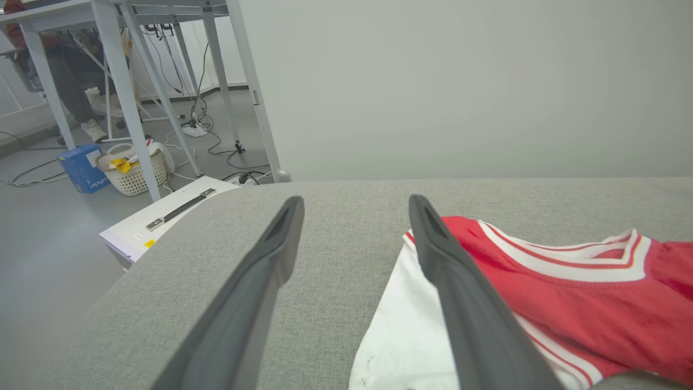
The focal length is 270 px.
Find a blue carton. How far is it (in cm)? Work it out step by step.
Pixel: (82, 168)
Endpoints: (76, 147), (97, 190)
Span in pixels = sqrt((97 - 76)^2 + (190 - 147)^2) = 48 px
Physical span: about 19.3 cm
Depth = focal length * physical span / span in pixels = 270 * 19.3 / 48 = 108.6 cm
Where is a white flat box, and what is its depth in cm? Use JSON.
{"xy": [162, 217], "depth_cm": 64.5}
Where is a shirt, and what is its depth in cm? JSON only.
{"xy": [569, 303], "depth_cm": 17.2}
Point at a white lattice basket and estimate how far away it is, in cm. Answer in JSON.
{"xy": [132, 174], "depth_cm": 99.0}
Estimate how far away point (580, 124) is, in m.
0.518
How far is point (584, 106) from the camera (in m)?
0.498
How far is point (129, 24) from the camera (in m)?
0.892
